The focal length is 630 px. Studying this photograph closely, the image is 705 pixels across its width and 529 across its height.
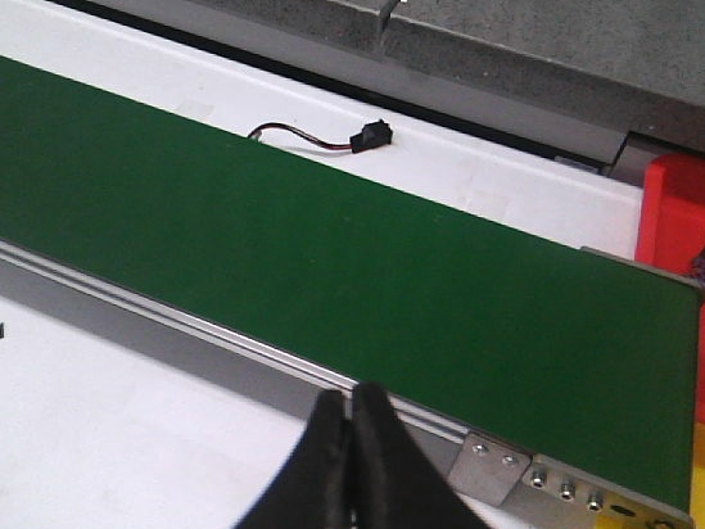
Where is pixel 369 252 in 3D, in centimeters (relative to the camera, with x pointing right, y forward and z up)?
(1.0, 39.6, 0.8)

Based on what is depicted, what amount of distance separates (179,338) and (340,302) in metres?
0.127

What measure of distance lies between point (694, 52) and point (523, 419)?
1.253ft

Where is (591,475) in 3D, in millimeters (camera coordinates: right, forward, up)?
(117, 315, -104)

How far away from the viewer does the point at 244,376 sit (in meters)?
0.411

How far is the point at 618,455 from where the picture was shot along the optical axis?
12.74 inches

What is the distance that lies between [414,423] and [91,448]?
0.622 feet

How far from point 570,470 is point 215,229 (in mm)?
245

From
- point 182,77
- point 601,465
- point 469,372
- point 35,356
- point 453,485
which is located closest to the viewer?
point 601,465

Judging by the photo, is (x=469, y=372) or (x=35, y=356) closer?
(x=469, y=372)

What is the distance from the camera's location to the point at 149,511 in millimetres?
352

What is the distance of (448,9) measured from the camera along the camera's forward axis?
547mm

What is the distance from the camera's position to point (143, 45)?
63.8cm

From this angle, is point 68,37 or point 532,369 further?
point 68,37

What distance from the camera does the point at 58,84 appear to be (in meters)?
0.478

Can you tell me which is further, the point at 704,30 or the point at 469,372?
the point at 704,30

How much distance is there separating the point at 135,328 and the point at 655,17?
0.511 m

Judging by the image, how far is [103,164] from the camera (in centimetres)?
42.6

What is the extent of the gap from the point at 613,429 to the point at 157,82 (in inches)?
19.34

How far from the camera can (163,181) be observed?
0.420 m

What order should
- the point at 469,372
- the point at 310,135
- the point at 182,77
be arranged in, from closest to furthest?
1. the point at 469,372
2. the point at 310,135
3. the point at 182,77

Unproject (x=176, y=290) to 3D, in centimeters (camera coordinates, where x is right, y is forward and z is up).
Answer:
(-10.1, 36.4, -1.5)

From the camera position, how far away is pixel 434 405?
333 millimetres
